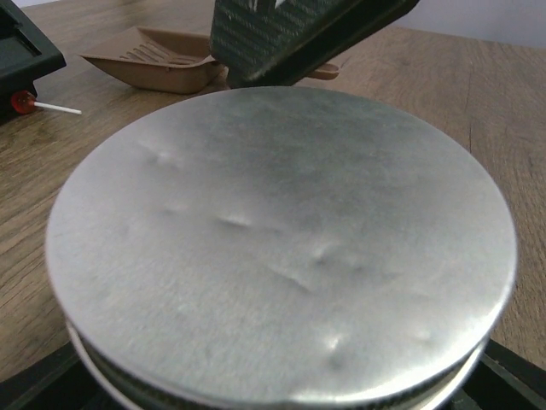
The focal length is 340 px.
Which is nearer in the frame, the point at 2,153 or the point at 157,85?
the point at 2,153

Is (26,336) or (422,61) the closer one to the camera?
(26,336)

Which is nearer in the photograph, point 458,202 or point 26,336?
point 458,202

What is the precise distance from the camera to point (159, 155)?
0.228 feet

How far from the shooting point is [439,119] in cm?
24.9

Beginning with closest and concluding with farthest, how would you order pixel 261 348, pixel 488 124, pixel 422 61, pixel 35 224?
pixel 261 348
pixel 35 224
pixel 488 124
pixel 422 61

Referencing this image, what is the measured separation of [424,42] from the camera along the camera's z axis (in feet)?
1.361

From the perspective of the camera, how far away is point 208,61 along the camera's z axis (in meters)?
0.250

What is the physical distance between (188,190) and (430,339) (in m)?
0.044

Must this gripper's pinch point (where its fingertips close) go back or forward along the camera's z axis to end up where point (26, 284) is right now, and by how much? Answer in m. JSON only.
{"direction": "forward", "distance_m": 0.028}

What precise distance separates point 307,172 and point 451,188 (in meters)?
0.028

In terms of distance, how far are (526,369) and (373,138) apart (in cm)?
5.4

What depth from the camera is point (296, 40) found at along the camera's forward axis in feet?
0.281

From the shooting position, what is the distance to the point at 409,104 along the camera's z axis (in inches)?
10.47

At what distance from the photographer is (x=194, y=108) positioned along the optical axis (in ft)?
0.278

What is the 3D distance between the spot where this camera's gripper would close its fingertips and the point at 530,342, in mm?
91

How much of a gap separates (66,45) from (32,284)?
0.315 meters

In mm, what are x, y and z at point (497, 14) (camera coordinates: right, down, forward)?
(303, -264, 453)

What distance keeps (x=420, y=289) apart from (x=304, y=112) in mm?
54

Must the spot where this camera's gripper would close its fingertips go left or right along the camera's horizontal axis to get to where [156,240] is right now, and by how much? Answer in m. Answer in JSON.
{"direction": "left", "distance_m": 0.019}

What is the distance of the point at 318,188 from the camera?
0.209 ft

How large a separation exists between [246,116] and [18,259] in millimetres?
116

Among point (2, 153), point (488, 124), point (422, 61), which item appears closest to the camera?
point (2, 153)

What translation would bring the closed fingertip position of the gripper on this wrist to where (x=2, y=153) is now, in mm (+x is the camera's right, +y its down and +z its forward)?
(-156, -65, 92)

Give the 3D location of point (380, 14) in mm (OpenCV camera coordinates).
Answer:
(35, -65, 111)

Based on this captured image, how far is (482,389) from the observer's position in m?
0.062

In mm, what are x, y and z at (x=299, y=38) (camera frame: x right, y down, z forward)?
(6, -43, 86)
